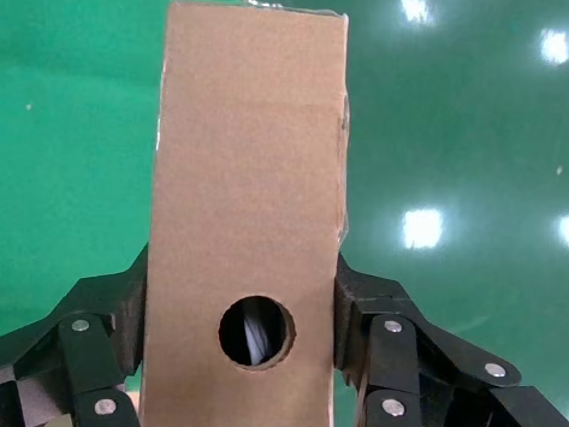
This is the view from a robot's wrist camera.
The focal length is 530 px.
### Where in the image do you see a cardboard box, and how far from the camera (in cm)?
(246, 227), 13.5 cm

